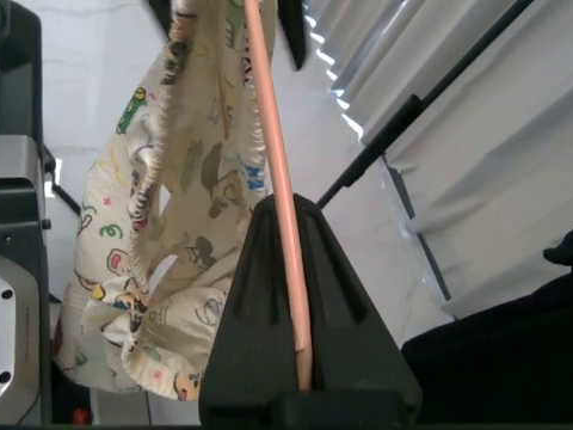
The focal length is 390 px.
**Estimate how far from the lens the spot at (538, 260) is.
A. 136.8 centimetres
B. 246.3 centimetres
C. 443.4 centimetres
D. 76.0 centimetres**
A. 136.8 centimetres

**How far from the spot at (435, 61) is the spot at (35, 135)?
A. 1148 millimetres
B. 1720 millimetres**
B. 1720 millimetres

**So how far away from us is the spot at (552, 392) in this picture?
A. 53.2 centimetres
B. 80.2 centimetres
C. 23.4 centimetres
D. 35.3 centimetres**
A. 53.2 centimetres

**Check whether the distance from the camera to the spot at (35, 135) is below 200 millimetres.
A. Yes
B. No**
B. No

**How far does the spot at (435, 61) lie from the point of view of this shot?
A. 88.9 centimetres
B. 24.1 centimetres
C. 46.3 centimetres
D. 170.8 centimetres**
D. 170.8 centimetres

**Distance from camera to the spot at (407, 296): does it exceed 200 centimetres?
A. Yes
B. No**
B. No

